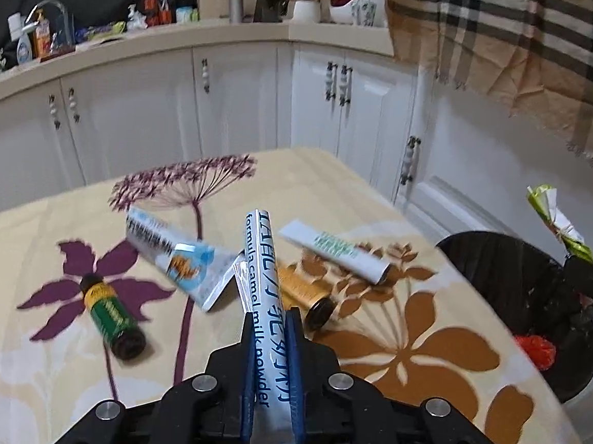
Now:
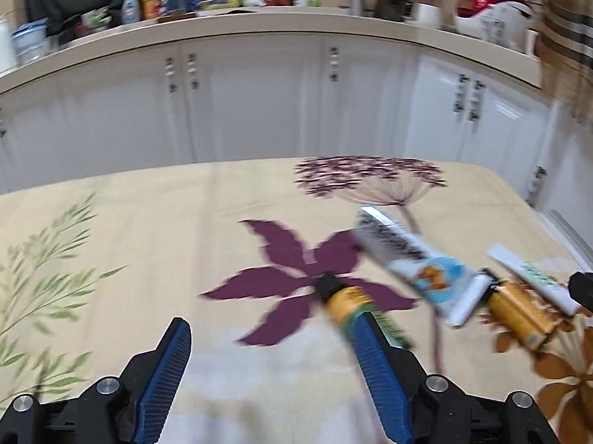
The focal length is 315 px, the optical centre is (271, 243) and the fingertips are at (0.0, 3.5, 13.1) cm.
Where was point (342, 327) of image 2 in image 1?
[93, 320]
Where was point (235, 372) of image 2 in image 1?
[25, 363]
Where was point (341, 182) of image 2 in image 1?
[147, 192]
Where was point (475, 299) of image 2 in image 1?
[226, 281]
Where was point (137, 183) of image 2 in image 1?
out of view
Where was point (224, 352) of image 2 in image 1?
[21, 348]
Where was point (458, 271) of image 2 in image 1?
[207, 256]
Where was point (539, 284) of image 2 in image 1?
[333, 255]
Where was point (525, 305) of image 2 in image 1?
[285, 280]
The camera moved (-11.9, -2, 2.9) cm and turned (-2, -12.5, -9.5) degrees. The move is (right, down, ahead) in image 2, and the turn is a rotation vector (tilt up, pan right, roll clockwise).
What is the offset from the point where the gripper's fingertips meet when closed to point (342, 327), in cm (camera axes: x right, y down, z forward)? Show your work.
Same point in image 1: (93, 320)
Lens distortion: too large to triangulate
Depth by eye ≈ 17.0 cm
Right of the camera ≈ 4.0 cm
Down from the camera ≈ 4.7 cm
From the fingertips = (right, down, depth) − fingertips = (4.0, 4.7, 17.0) − (0.0, 3.5, 13.1) = (4.0, 1.2, 3.9) cm
Between the fingers? no
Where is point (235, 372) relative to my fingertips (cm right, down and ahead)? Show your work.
Same point in image 1: (25, 363)
Lens distortion: too large to triangulate
Depth by eye ≈ 15.8 cm
Right of the camera ≈ -1.9 cm
Down from the camera ≈ 6.9 cm
From the fingertips = (right, down, depth) − fingertips = (-1.9, 6.9, 15.8) − (0.0, 3.5, 13.1) = (-1.9, 3.4, 2.7) cm
Between the fingers? no
